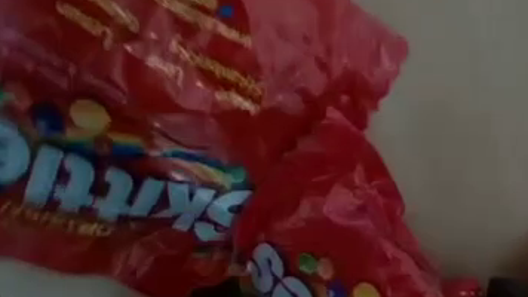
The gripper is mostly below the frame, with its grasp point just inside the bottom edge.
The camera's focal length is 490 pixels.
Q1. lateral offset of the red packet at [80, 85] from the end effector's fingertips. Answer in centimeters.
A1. 5.0 cm left

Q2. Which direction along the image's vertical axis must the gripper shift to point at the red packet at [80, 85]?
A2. up

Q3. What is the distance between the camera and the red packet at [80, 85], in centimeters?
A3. approximately 8.4 cm

